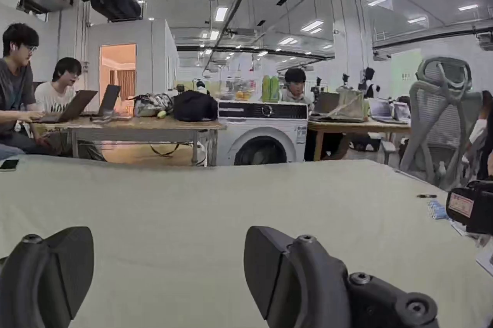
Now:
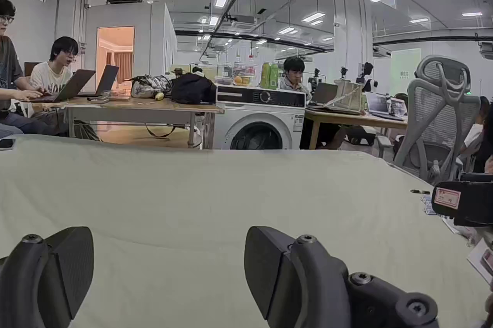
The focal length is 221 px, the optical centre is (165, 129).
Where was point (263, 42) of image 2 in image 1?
[265, 54]
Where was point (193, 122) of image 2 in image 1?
[196, 138]
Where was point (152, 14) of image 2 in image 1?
[153, 31]
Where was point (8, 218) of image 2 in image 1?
[12, 240]
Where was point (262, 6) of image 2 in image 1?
[261, 17]
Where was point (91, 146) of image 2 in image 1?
[93, 165]
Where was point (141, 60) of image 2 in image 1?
[143, 78]
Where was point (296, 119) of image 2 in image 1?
[299, 131]
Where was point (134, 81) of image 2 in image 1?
[136, 100]
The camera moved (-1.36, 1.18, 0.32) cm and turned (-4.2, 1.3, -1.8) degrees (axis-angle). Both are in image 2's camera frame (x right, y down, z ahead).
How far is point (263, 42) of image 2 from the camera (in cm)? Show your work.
Match in image 1: (265, 54)
Lens distortion: too large to triangulate
Depth ≈ 716.3 cm
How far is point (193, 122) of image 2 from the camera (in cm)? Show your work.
Match in image 1: (196, 138)
Lens distortion: small
With the camera's turn undone = (196, 138) rotated by (4.2, -1.3, 1.8) degrees = (191, 123)
Parallax in x = 191 - 193 = -2 px, too small to triangulate
Depth ≈ 128.0 cm
